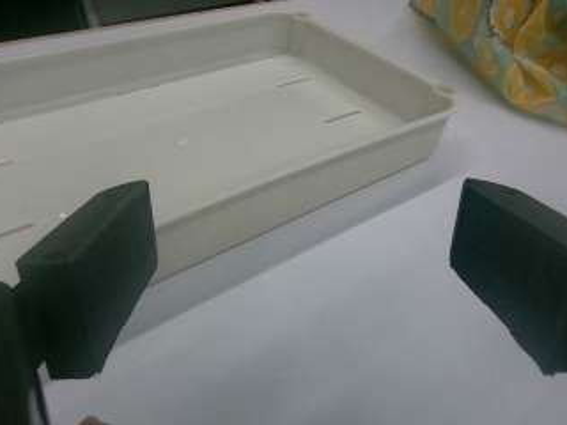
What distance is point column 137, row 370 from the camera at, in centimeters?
roughly 15.1 cm
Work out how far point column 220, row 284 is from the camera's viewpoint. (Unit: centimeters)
roughly 18.4 cm
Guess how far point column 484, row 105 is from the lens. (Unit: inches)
roughly 12.9 in
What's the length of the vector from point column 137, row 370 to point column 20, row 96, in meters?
roughly 0.230 m
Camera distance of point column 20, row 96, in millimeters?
roughly 271 mm
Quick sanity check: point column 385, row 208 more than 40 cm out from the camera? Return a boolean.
false
